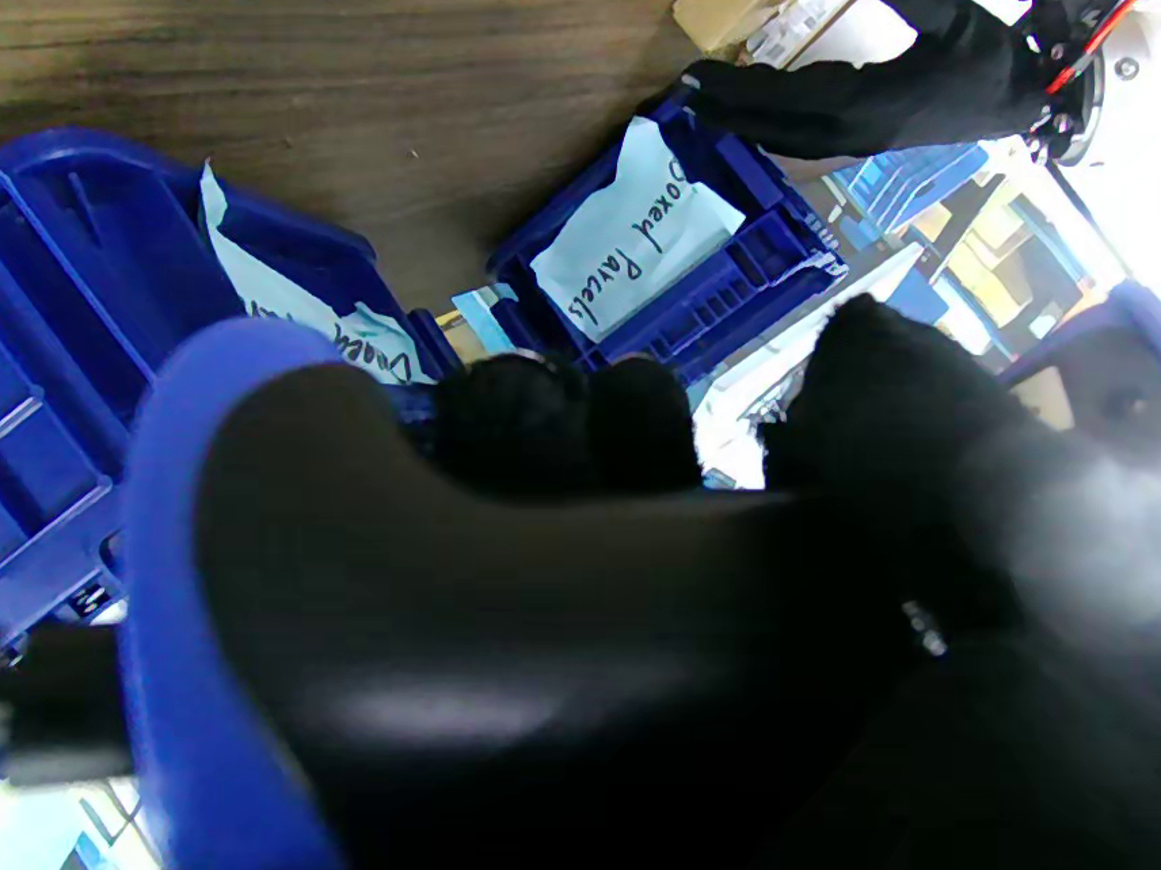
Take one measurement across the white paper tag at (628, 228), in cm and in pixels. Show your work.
True size ≈ 12.7 cm
Opposite edges: (552, 302), (685, 174)
Apparent size = √((685 - 552)² + (302 - 174)²) = 185 px
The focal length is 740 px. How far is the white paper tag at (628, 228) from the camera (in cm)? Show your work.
Distance = focal length × true size / apparent size = 740 × 12.7 / 185 = 50.8 cm
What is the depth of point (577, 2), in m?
0.354
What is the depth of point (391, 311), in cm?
36.2
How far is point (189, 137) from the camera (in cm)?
27.5
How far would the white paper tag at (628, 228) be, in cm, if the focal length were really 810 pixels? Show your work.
Distance = focal length × true size / apparent size = 810 × 12.7 / 185 = 55.6 cm
